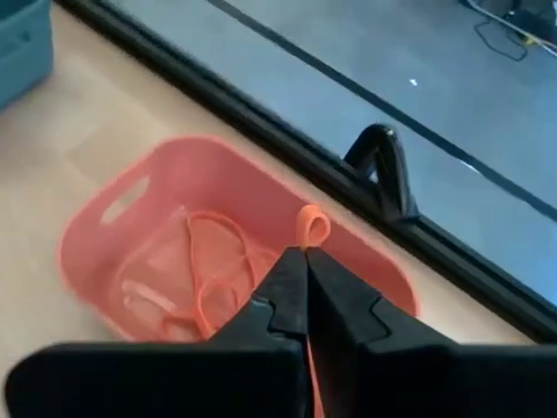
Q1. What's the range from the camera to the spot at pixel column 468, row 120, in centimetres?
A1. It's roughly 173 cm from the lens.

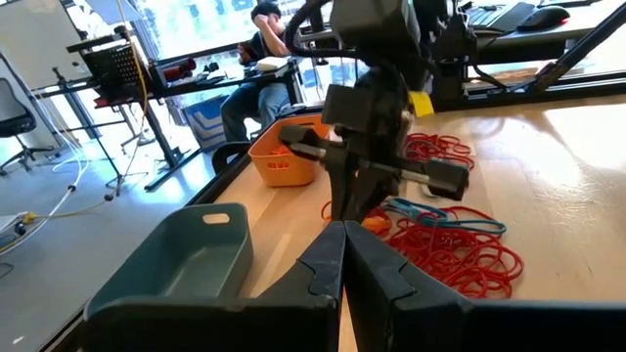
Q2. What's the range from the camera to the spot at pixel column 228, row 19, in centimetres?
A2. It's roughly 320 cm from the lens.

